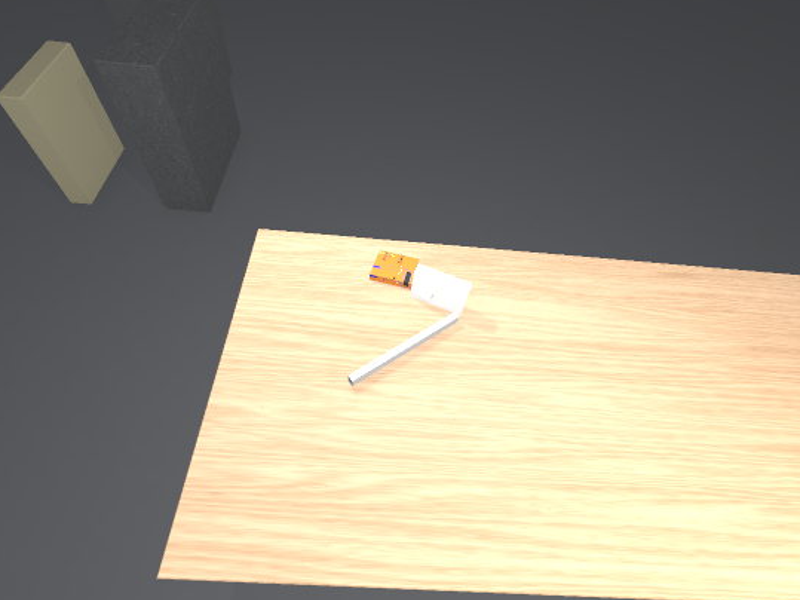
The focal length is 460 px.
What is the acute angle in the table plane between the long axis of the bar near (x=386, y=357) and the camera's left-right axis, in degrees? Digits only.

35

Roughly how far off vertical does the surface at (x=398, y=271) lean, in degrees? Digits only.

77

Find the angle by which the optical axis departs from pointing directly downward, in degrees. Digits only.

34

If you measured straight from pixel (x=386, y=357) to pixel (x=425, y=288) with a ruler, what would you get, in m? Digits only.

0.165

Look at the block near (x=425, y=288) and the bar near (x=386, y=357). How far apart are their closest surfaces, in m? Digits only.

0.011

